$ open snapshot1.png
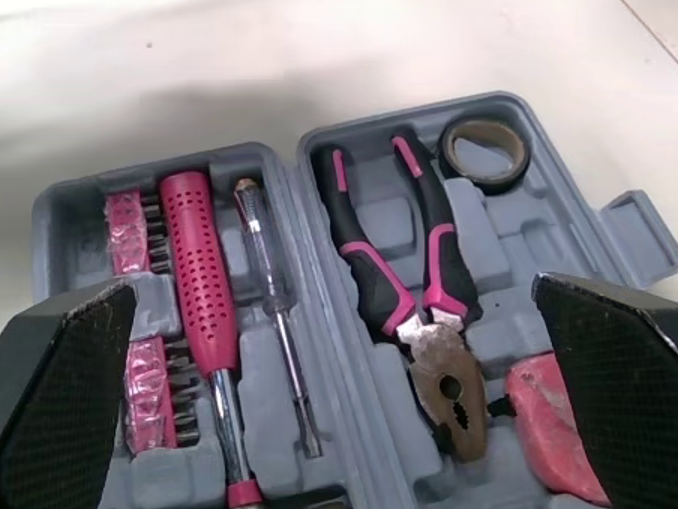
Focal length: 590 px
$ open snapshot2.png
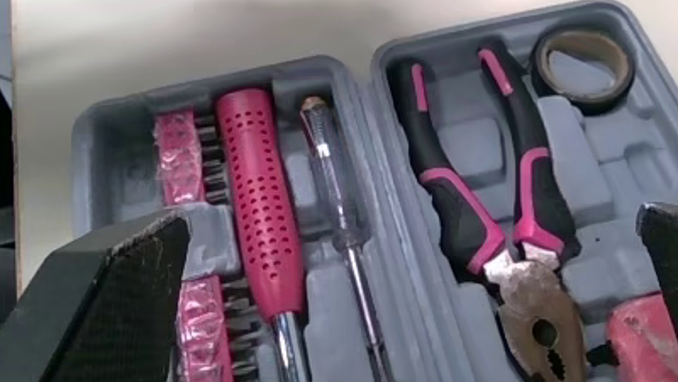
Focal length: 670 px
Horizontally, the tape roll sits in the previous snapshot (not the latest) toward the right.
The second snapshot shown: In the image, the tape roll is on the right.
